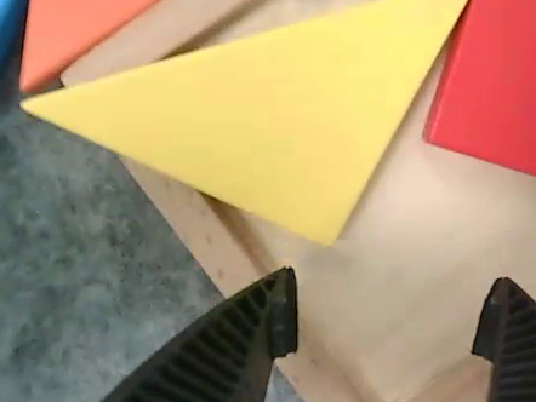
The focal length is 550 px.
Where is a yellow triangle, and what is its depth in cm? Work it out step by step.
Pixel: (268, 105)
Endpoints: (248, 37), (306, 238)
Size in the image = sqrt((306 - 248)^2 + (238 - 37)^2) = 209 px
Real size ≈ 4.7 cm
Distance from the camera = focal length * real size / size in the image = 550 * 4.7 / 209 = 12.4 cm
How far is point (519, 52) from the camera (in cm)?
13.3
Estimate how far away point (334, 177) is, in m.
0.131
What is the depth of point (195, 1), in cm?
12.5
